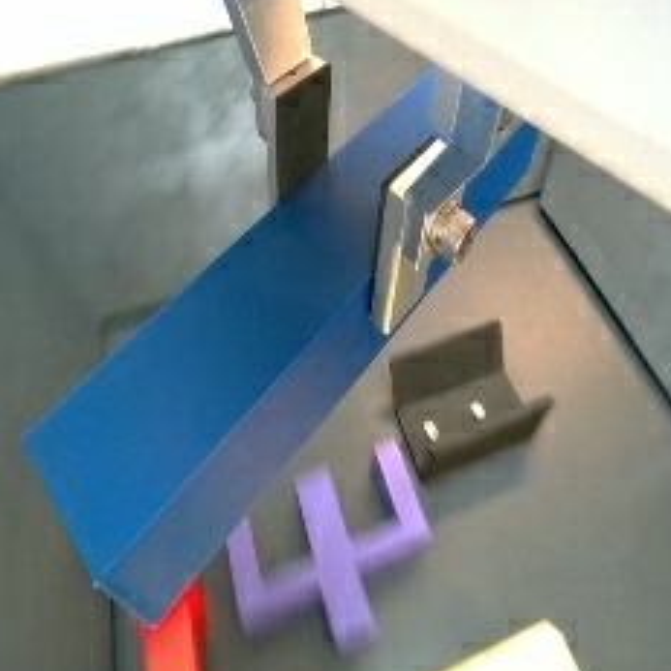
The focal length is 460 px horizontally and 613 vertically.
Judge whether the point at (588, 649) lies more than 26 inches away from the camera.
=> no
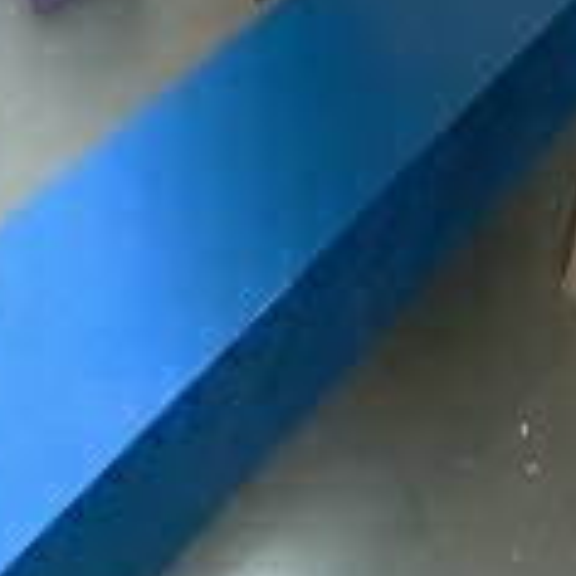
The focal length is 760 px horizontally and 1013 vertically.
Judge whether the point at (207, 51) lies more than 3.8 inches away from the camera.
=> yes
